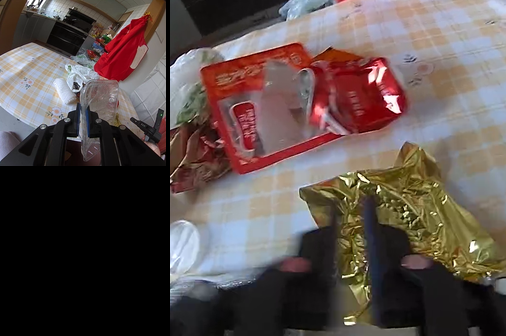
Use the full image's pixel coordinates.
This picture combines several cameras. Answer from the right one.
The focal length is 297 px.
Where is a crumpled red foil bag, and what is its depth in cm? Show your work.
Position in the image: (363, 100)
Edges: (313, 94), (406, 99)
Size in the image = √((406 - 313)² + (99 - 94)²) = 93 px
Actual size ≈ 8.8 cm
Depth = focal length × actual size / size in the image = 297 × 8.8 / 93 = 28.1 cm
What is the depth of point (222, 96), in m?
0.278
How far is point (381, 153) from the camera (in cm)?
28.8
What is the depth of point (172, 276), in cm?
24.9
